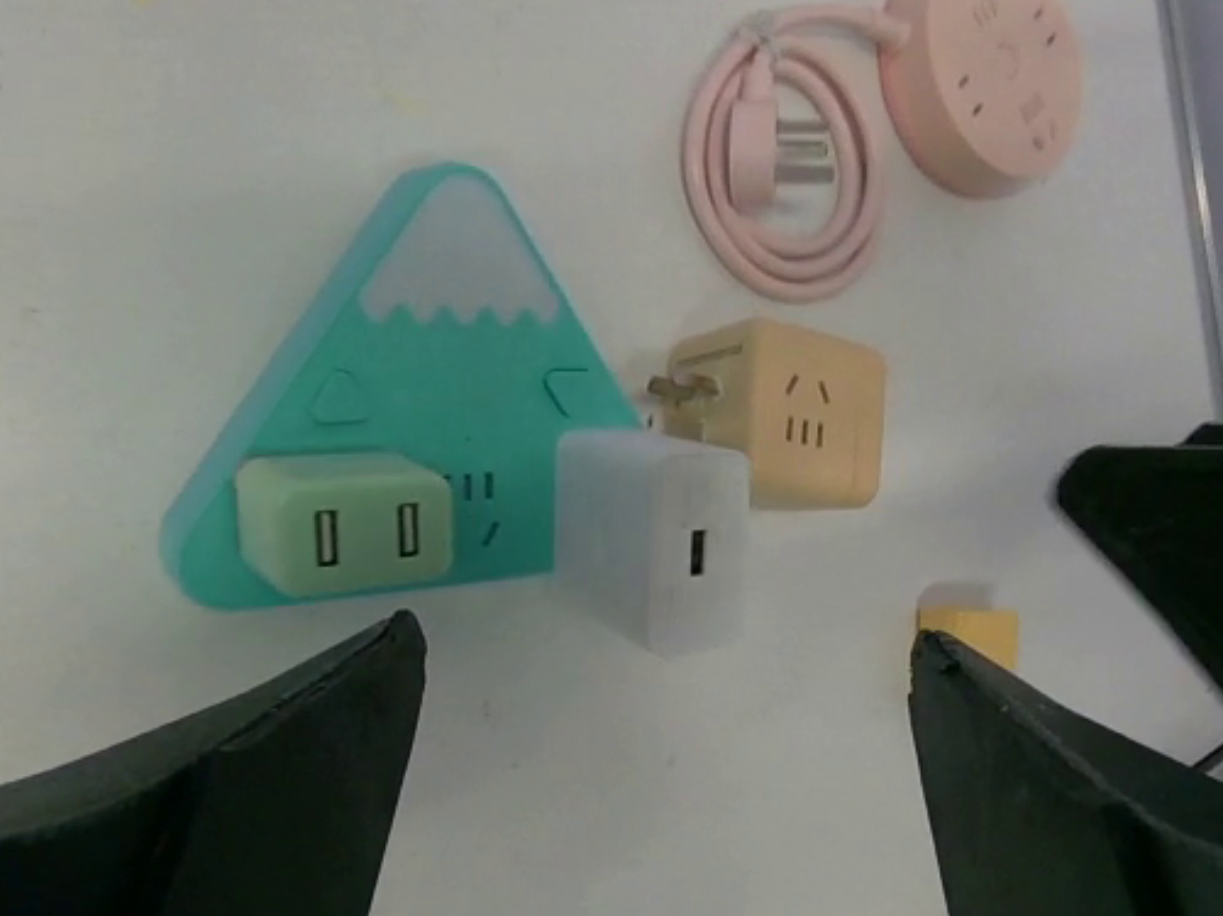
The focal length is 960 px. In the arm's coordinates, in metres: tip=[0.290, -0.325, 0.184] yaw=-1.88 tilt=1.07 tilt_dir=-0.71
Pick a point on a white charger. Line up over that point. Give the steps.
White charger: pixel (652, 509)
Going straight down, the gripper lands at: (357, 617)
Error right in the picture ≈ 0.047 m
Error up in the picture ≈ 0.030 m
Picture right, in the arm's axes = (cos(yaw), sin(yaw)) = (cos(-1.88), sin(-1.88)) = (-0.304, -0.953)
Picture up, in the arm's axes = (-sin(yaw), cos(yaw)) = (0.953, -0.304)
Move = error right × picture right + error up × picture up = 0.047 × (-0.304, -0.953) + 0.030 × (0.953, -0.304) = (0.014, -0.054) m
New position = tip + move = (0.290, -0.325) + (0.014, -0.054) = (0.304, -0.379) m
Length of the move = √(0.014² + (-0.054)²) = 0.056 m
Lined up before moving (within 0.02 m)? 0.056 ≥ 0.02, so no
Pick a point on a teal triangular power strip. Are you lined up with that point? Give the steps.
Teal triangular power strip: pixel (443, 350)
Going straight down, the gripper lands at: (357, 617)
Error right in the picture ≈ 0.007 m
Error up in the picture ≈ 0.073 m
Picture right, in the arm's axes = (cos(yaw), sin(yaw)) = (cos(-1.88), sin(-1.88)) = (-0.304, -0.953)
Picture up, in the arm's axes = (-sin(yaw), cos(yaw)) = (0.953, -0.304)
Move = error right × picture right + error up × picture up = 0.007 × (-0.304, -0.953) + 0.073 × (0.953, -0.304) = (0.067, -0.029) m
New position = tip + move = (0.290, -0.325) + (0.067, -0.029) = (0.357, -0.354) m
Length of the move = √(0.067² + (-0.029)²) = 0.073 m
Lined up (within 0.02 m)? 0.073 ≥ 0.02, so no
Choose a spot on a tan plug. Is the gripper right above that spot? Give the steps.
Tan plug: pixel (789, 394)
Going straight down, the gripper lands at: (357, 617)
Error right in the picture ≈ 0.114 m
Error up in the picture ≈ 0.072 m
Picture right, in the arm's axes = (cos(yaw), sin(yaw)) = (cos(-1.88), sin(-1.88)) = (-0.304, -0.953)
Picture up, in the arm's axes = (-sin(yaw), cos(yaw)) = (0.953, -0.304)
Move = error right × picture right + error up × picture up = 0.114 × (-0.304, -0.953) + 0.072 × (0.953, -0.304) = (0.034, -0.131) m
New position = tip + move = (0.290, -0.325) + (0.034, -0.131) = (0.324, -0.456) m
Length of the move = √(0.034² + (-0.131)²) = 0.135 m
Lined up (within 0.02 m)? 0.135 ≥ 0.02, so no
